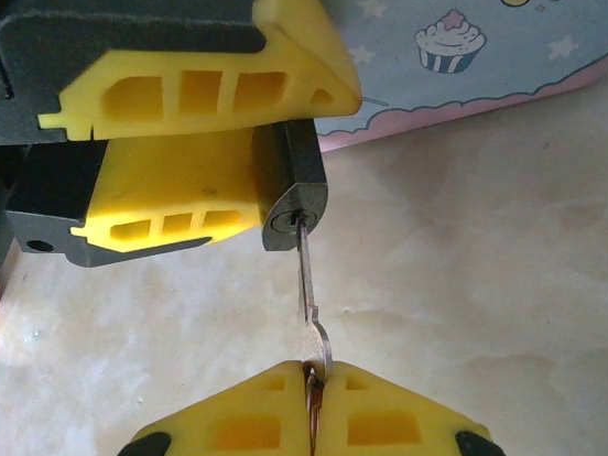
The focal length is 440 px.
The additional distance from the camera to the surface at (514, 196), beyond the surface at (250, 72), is 1.8 inches.
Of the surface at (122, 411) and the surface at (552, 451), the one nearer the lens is the surface at (552, 451).
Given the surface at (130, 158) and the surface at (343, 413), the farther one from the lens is the surface at (130, 158).
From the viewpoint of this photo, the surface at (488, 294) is 4.4 inches away.
